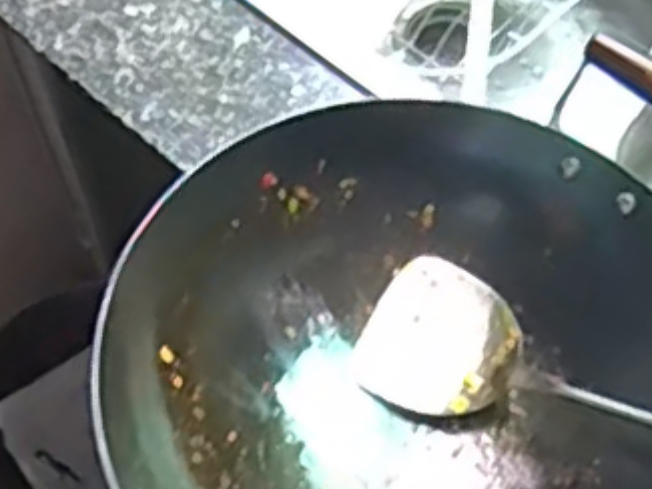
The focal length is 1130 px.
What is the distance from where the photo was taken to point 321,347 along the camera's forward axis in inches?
28.07

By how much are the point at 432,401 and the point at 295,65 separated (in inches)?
10.88

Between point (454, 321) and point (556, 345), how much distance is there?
0.07 m

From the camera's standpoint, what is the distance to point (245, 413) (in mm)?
679

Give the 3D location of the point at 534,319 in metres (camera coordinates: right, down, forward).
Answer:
(0.132, 0.047, 0.723)

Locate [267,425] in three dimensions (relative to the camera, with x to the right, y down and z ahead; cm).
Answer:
(-3.5, 10.9, 68.4)

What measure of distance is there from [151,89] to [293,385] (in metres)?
0.26

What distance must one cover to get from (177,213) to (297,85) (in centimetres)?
21.2

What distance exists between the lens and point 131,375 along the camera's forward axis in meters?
0.61

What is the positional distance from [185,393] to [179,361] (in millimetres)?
19

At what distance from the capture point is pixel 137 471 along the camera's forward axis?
1.954ft

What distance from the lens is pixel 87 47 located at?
2.744 ft

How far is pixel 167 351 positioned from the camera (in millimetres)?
654

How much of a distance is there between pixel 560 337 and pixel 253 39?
31.7 cm

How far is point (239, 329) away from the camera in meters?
0.69

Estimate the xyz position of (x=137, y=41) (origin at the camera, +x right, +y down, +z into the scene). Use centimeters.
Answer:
(-14.2, -15.3, 84.0)

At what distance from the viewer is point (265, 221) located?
0.70m

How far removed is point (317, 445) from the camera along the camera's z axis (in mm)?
691
